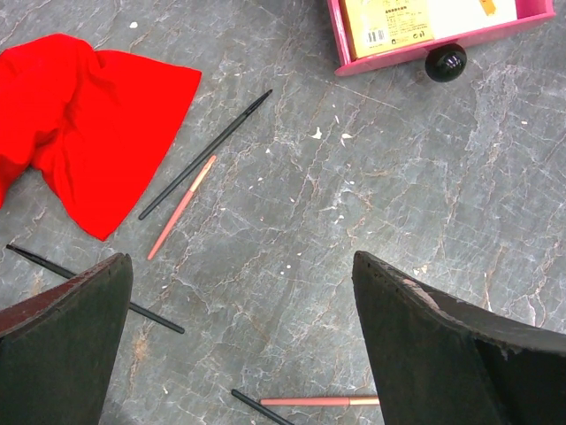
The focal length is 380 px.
The fingertips would come level with the black knob at x=447, y=57 after a forward move of 203 mm.
The fingertips would come level with the pink drawer at x=524, y=24 after a forward move of 230 mm.
Compared with the jaws, the black knob at x=447, y=57 is off to the right.
With respect to the gripper tips, the lateral displacement of the pink drawer at x=524, y=24 is 229 mm to the right.
